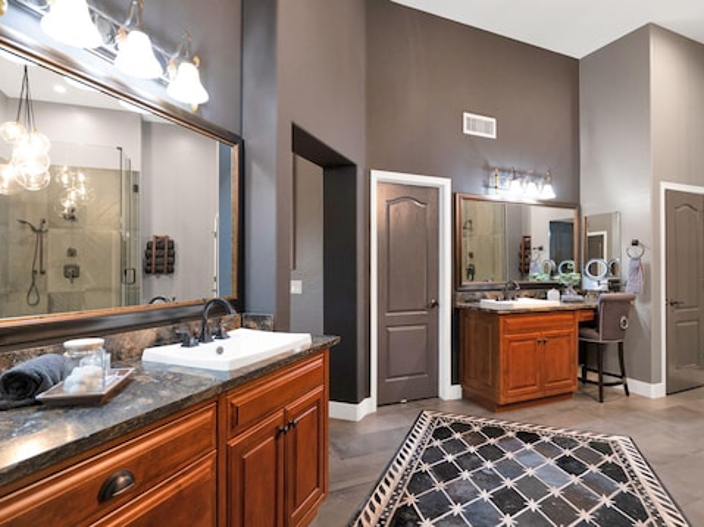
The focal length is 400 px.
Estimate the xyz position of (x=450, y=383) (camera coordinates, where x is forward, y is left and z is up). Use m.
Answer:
(3.87, -0.95, -1.16)

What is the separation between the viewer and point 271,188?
87.4 inches

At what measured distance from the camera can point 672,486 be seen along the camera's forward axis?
91.0 inches

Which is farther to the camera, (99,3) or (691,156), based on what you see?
(691,156)

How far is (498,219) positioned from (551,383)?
167 centimetres

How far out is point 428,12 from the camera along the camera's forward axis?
3867 mm

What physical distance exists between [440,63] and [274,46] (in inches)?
89.9

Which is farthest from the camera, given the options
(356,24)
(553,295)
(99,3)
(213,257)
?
(553,295)

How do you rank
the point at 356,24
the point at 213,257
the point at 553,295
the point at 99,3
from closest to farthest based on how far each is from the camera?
the point at 99,3
the point at 213,257
the point at 356,24
the point at 553,295

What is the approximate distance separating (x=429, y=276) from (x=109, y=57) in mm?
2973

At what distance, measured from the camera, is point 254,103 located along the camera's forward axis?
2263 mm

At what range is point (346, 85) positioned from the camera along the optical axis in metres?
3.14

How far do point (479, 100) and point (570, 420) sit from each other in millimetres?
3126

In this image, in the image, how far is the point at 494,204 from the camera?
13.6ft

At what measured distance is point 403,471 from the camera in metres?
2.49

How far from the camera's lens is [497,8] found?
3.80 meters

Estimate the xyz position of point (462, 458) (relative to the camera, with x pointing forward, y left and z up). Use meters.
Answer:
(2.64, -0.73, -1.29)

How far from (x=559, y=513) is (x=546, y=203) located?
10.6 ft

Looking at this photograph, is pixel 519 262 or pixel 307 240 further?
pixel 519 262

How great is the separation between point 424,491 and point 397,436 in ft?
2.46

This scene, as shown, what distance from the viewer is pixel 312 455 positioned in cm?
184

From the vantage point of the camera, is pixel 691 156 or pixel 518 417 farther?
pixel 691 156

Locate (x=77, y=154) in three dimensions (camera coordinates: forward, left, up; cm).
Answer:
(150, 102, 40)
